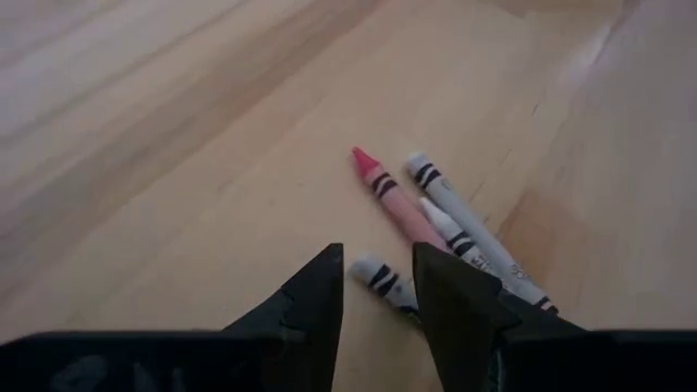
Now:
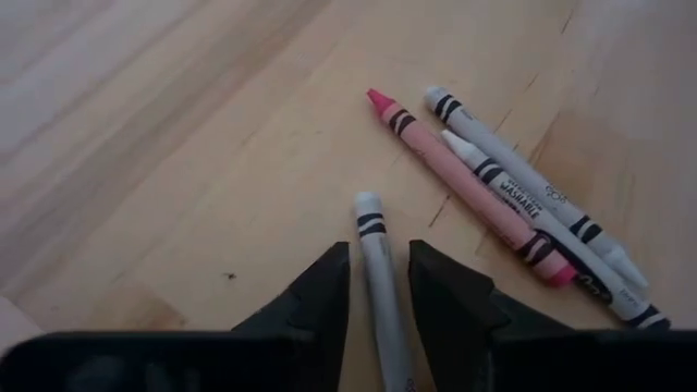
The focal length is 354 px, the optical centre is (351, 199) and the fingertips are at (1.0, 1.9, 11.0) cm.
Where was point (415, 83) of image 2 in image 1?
[398, 146]
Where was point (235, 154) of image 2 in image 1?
[216, 195]
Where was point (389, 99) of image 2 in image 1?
[374, 161]
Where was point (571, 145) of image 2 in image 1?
[535, 224]
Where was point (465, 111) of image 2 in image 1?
[444, 181]
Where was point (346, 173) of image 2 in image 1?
[325, 231]
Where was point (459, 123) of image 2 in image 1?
[437, 192]
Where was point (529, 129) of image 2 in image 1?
[499, 203]
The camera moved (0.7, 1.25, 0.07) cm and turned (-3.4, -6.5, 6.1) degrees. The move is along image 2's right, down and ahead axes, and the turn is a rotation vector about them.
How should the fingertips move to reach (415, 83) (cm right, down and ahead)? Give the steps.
Same point in image 1: (398, 146)
Lens distortion: small
Corrected for the turn = (398, 146) rotated by (3.4, 6.5, -6.1) degrees = (433, 116)
Disparity in y = 116 - 83 = 33 px
Pixels from centre = 116 - 199 = -83 px
Depth = (focal length × move down - pixels from centre × move ahead) / disparity = (354 × 1.25 - (-83) × 0.07) / 33 = (442.5 - (-5.81)) / 33 = 448.31 / 33 = 13.6 cm
Right of the camera = (x - centre x) × depth / focal length = (415 - 351) × 13.6 / 354 = 2.5 cm
Down from the camera = (y - centre y) × depth / focal length = (83 - 199) × 13.6 / 354 = -4.5 cm
From the fingertips = (right, down, depth) - fingertips = (2.5, -4.5, 13.6) - (1.0, 1.9, 11.0) = (1.5, -6.4, 2.6) cm
If I closed now, would that point be between the fingertips? no
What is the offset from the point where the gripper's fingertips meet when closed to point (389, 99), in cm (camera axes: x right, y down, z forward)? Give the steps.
Same point in image 1: (374, 161)
Lens distortion: small
Corrected for the turn = (374, 161) rotated by (3.4, 6.5, -6.1) degrees = (410, 134)
Disparity in y = 134 - 99 = 35 px
Pixels from centre = 134 - 199 = -65 px
Depth = (focal length × move down - pixels from centre × move ahead) / disparity = (354 × 1.25 - (-65) × 0.07) / 35 = (442.5 - (-4.55)) / 35 = 447.05 / 35 = 12.8 cm
Right of the camera = (x - centre x) × depth / focal length = (389 - 351) × 12.8 / 354 = 1.4 cm
Down from the camera = (y - centre y) × depth / focal length = (99 - 199) × 12.8 / 354 = -3.6 cm
From the fingertips = (right, down, depth) - fingertips = (1.4, -3.6, 12.8) - (1.0, 1.9, 11.0) = (0.4, -5.5, 1.8) cm
If I closed now, would that point be between the fingertips? no
